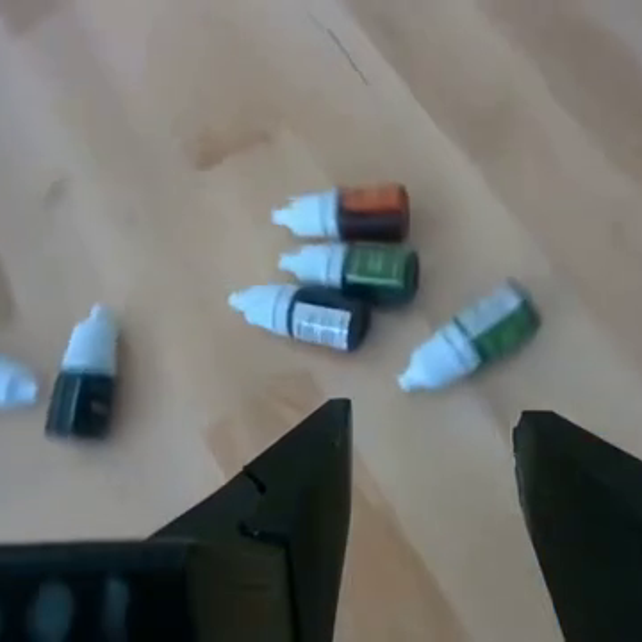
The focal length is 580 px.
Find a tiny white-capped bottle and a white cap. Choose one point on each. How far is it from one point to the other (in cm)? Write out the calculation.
Tiny white-capped bottle: at (494, 327), depth: about 17.9 cm
White cap: at (307, 216), depth: about 20.3 cm
Difference in the image plane: about 7.3 cm
Depth difference = 20.3 - 17.9 = 2.4 cm
Straight-line distance = sqrt(difference in the image plane^2 + depth difference^2) = sqrt(7.3^2 + 2.4^2) = 7.7 cm
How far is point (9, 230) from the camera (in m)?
0.237
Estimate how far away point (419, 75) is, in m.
0.230
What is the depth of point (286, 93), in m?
0.236
